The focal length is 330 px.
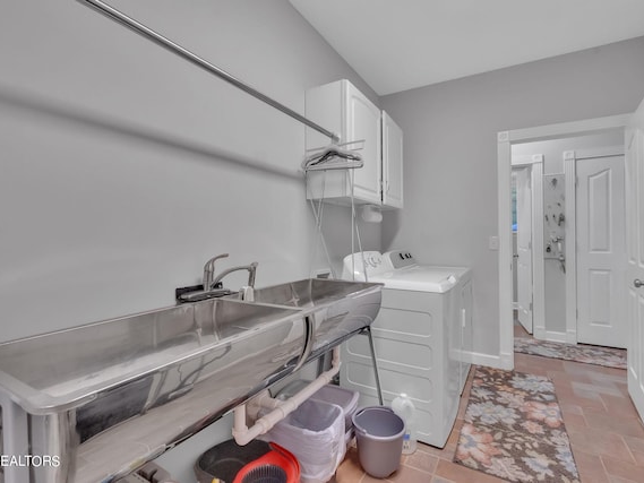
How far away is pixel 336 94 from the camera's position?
6.61 ft

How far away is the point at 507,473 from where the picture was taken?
165 cm

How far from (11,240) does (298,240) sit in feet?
4.44

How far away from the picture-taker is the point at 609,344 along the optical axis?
340 cm

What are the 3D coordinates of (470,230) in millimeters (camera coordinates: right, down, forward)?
(1349, -102, 2982)

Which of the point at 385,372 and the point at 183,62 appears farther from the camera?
the point at 385,372

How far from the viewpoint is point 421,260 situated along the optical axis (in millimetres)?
3197

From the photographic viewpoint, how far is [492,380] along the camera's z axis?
2675 millimetres

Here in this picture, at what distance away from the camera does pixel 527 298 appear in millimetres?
4006

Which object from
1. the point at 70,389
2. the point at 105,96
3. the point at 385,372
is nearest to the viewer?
the point at 70,389

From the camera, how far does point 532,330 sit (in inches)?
150

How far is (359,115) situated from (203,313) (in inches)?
62.3

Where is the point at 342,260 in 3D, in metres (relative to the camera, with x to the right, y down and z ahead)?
(0.16, 0.15, 2.57)

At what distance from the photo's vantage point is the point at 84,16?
3.34ft

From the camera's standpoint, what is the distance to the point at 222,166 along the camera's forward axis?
152 cm

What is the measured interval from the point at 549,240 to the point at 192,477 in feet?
13.2

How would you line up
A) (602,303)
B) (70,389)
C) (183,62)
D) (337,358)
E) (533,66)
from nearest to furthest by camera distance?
(70,389) < (183,62) < (337,358) < (533,66) < (602,303)

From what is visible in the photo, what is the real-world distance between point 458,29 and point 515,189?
2.76 meters

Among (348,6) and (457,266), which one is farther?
(457,266)

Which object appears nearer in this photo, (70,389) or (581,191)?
(70,389)

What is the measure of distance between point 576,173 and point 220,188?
12.6 ft

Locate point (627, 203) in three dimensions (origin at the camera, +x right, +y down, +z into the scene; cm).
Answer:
(217, -27, 233)

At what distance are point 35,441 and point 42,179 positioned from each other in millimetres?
744
